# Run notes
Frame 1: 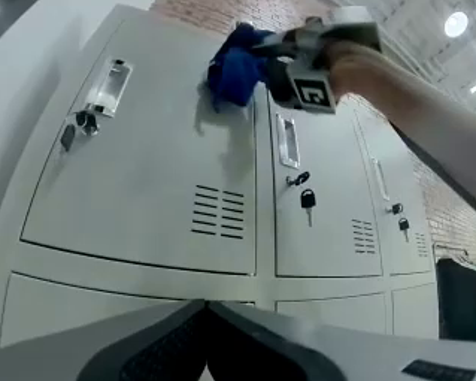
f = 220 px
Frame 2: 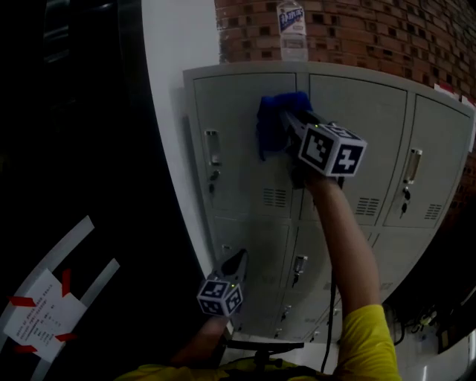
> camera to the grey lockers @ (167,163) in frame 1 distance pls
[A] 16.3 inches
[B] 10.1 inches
B
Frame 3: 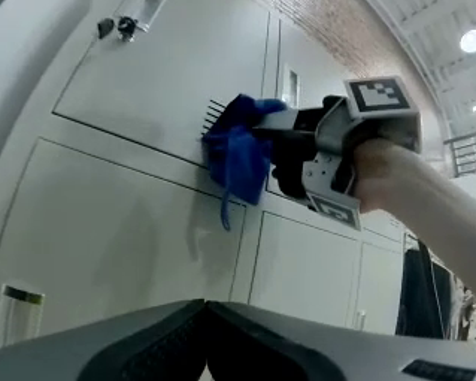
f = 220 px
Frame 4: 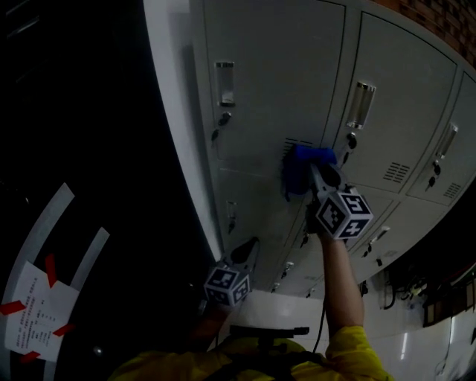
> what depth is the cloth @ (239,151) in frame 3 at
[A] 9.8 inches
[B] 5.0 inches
A
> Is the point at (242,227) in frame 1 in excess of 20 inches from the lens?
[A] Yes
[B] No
B
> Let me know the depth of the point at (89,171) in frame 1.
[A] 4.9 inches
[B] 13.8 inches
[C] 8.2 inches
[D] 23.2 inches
C
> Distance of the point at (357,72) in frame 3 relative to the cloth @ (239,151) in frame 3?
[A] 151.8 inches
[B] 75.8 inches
B
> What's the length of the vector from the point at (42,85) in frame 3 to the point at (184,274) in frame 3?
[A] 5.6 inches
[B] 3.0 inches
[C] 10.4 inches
C
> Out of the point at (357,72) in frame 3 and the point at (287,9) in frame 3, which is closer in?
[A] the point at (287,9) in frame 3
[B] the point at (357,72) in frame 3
A
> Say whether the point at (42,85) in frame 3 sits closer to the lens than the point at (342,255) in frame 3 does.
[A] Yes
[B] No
A
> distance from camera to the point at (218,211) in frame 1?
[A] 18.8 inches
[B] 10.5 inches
B
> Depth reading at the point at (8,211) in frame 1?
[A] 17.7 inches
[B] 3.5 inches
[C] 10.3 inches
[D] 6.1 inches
D
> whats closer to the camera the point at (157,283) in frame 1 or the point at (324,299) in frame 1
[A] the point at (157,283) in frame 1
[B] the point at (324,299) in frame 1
A
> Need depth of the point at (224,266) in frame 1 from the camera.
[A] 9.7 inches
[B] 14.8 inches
A
